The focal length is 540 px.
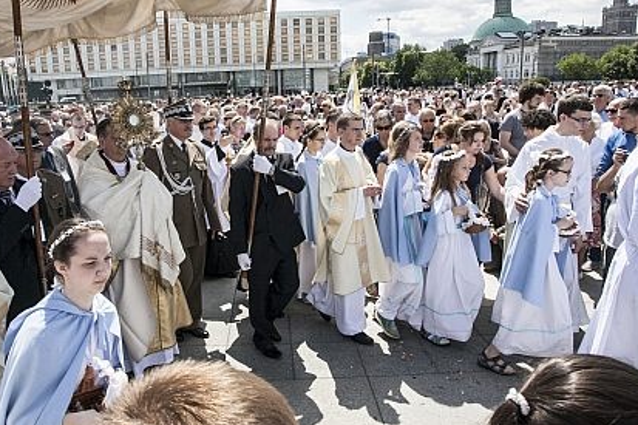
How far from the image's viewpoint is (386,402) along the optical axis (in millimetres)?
4372

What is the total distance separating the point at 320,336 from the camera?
18.4 feet

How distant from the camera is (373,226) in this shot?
5.62 metres

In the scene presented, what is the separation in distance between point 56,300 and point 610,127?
7440 millimetres

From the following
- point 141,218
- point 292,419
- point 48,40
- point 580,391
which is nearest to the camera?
point 292,419

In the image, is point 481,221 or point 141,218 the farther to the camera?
point 481,221

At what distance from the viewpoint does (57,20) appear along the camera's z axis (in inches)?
216

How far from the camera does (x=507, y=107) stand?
508 inches

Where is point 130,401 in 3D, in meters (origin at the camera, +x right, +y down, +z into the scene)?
(-0.34, 0.34, 0.95)

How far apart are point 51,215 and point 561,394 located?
12.7 ft

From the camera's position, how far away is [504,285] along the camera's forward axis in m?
4.94

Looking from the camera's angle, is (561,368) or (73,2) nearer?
(561,368)

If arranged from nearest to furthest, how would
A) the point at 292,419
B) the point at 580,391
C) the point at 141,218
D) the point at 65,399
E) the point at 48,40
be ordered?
the point at 292,419 < the point at 580,391 < the point at 65,399 < the point at 141,218 < the point at 48,40

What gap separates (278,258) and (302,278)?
44.8 inches

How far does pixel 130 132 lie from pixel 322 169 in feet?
6.56

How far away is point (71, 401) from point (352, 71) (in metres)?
10.1

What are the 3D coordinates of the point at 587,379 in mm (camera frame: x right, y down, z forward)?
(750, 467, 1641)

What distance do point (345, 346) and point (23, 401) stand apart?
3.45m

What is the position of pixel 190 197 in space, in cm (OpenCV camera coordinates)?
(-128, -15, 529)

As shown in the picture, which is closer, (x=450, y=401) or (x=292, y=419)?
(x=292, y=419)

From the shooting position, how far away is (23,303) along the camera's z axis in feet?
12.3

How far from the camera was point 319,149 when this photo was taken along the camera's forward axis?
6035mm

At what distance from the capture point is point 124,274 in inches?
172
